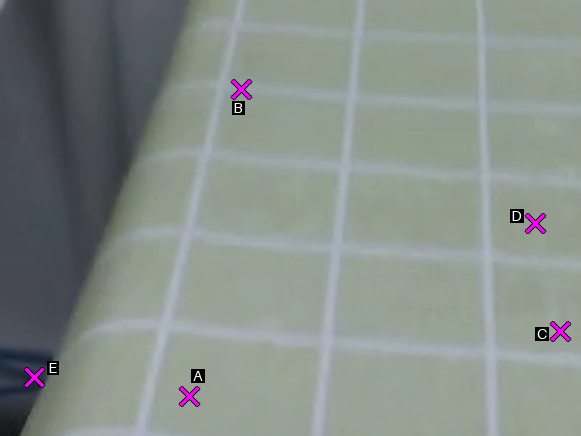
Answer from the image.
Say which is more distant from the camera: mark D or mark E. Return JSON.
{"result": "mark E"}
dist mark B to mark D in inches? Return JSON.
{"result_in": 4.8}
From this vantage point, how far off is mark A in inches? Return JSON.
{"result_in": 14.2}
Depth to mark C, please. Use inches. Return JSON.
{"result_in": 15.0}
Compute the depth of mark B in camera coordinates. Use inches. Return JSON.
{"result_in": 18.4}
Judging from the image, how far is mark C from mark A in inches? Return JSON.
{"result_in": 4.4}
